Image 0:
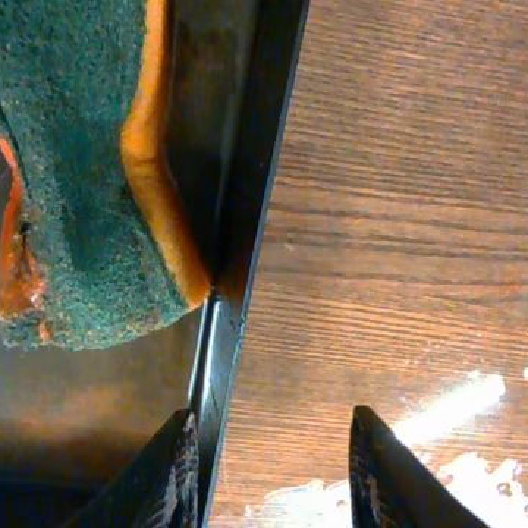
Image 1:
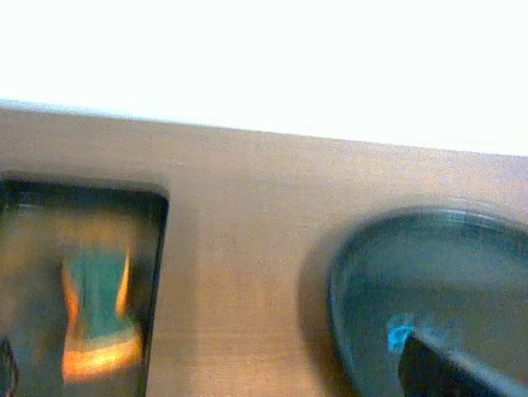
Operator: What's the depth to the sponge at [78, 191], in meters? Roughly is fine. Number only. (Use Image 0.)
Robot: 0.11
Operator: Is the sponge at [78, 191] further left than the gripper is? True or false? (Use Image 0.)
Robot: True
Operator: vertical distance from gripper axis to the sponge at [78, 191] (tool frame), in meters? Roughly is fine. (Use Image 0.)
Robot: up by 0.04
